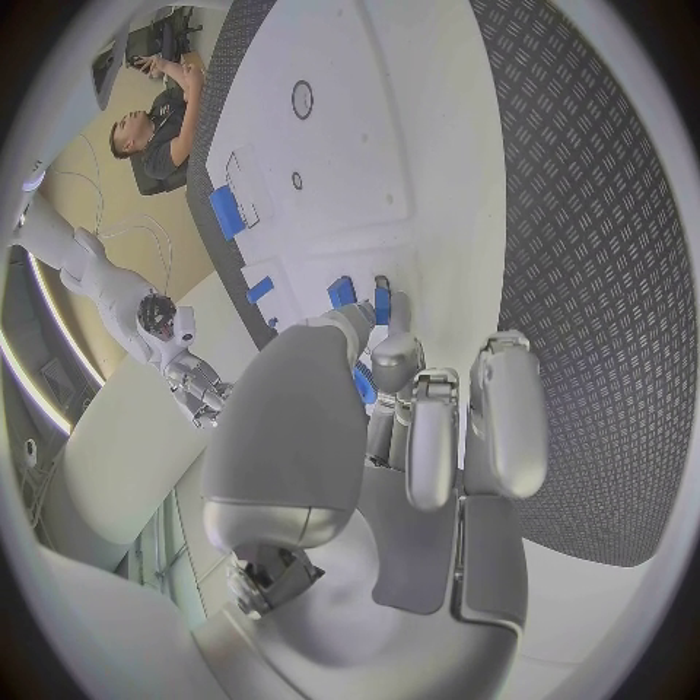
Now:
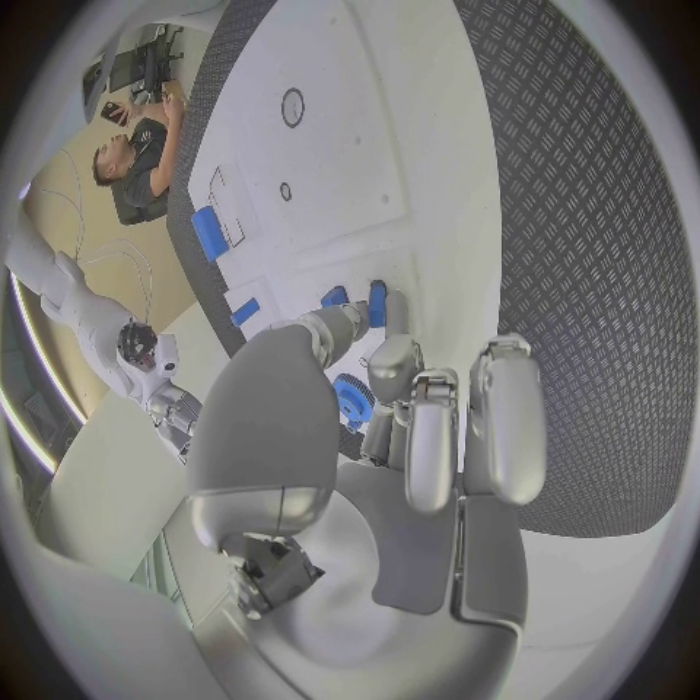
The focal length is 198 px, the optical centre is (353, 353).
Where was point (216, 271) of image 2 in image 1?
[234, 247]
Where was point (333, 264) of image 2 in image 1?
[341, 255]
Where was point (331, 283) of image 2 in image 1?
[339, 272]
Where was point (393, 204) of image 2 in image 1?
[397, 204]
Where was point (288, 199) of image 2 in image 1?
[299, 187]
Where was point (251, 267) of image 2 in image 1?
[266, 248]
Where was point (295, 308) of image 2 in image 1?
[306, 291]
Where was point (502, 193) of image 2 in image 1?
[510, 201]
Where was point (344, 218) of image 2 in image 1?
[352, 212]
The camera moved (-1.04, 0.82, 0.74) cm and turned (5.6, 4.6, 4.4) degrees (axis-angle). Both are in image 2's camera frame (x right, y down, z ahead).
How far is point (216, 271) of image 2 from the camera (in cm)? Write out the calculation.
Same point in image 1: (234, 247)
Lens distortion: too large to triangulate
Estimated depth ≈ 29.8 cm
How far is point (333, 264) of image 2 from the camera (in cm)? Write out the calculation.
Same point in image 1: (341, 255)
Lens distortion: too large to triangulate
Estimated depth ≈ 14.4 cm
